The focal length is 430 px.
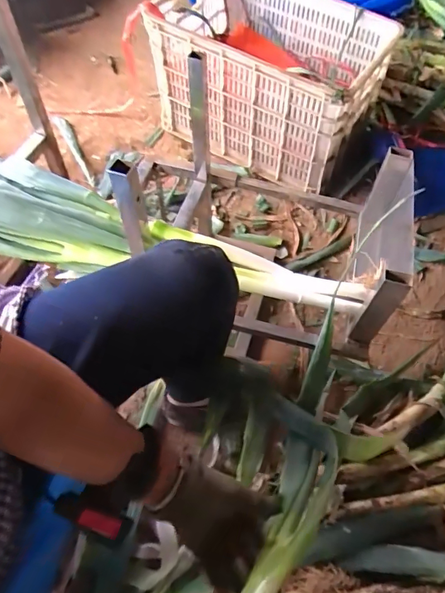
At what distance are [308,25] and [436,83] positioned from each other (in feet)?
1.297

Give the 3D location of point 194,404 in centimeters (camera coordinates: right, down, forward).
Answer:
(-4.4, 18.8, 74.5)

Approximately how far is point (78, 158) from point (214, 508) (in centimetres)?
96.0

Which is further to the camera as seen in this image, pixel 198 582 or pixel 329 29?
pixel 329 29

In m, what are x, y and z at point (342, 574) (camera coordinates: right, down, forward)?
(0.177, 0.406, 0.597)

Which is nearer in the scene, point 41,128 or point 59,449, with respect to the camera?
point 59,449

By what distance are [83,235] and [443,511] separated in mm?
717

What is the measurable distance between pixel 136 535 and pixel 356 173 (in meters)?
0.919

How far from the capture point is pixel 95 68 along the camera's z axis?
138.4 cm

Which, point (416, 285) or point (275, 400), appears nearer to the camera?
point (275, 400)

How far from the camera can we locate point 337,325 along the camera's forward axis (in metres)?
0.889

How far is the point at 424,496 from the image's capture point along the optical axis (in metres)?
0.646

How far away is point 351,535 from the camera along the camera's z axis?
0.622m

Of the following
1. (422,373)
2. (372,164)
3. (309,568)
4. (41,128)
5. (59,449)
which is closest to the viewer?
(59,449)

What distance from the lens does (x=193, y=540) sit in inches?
18.56

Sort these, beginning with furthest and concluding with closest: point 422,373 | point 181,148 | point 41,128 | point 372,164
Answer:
point 181,148, point 372,164, point 41,128, point 422,373

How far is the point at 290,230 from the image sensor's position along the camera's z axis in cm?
104.2

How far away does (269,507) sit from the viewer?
473 mm

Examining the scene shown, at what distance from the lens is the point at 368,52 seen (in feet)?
3.424

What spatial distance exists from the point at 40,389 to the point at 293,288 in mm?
436

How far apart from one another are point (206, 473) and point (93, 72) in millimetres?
1332

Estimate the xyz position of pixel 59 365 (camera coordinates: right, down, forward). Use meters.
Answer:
(-0.133, 0.058, 0.374)

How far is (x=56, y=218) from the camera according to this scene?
27.85 inches
